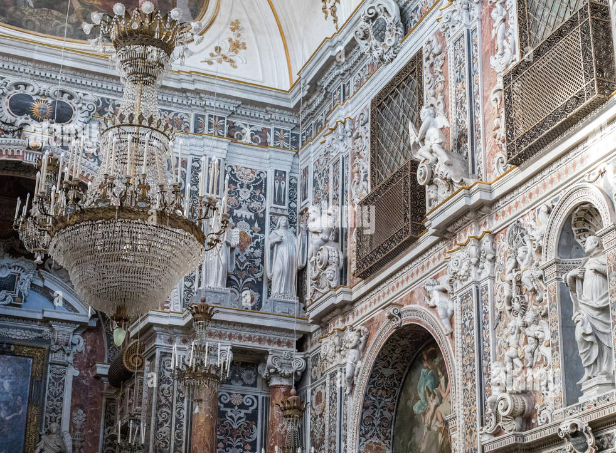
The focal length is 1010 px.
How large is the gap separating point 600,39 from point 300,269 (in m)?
7.47

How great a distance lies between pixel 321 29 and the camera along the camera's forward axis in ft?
53.4

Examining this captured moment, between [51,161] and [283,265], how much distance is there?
19.6 feet

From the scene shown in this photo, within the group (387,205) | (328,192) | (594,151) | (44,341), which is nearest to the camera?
(594,151)

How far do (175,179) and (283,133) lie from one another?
735 centimetres

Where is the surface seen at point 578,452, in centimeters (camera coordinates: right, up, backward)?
(229, -192, -845)

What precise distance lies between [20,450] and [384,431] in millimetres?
7631

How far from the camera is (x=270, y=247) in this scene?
51.7 ft

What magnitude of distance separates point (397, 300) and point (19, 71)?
7326 mm

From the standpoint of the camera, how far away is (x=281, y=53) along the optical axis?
1723 cm

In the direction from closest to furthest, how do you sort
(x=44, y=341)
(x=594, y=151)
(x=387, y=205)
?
(x=594, y=151) → (x=387, y=205) → (x=44, y=341)

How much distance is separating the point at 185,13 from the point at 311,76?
9.40 feet

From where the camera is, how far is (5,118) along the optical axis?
15.6 m

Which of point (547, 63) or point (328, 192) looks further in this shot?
point (328, 192)

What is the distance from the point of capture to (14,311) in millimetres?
18455

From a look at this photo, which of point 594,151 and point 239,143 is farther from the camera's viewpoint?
point 239,143

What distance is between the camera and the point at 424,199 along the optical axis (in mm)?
12188

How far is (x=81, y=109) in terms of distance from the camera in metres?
16.1

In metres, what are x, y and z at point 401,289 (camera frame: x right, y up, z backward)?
(1.15, -0.78, -12.46)

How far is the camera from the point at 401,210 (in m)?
12.5

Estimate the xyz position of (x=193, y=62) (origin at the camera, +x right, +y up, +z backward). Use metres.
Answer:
(-1.90, 2.73, -16.90)

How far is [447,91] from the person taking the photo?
12.1m

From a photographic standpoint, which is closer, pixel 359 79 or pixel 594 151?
pixel 594 151
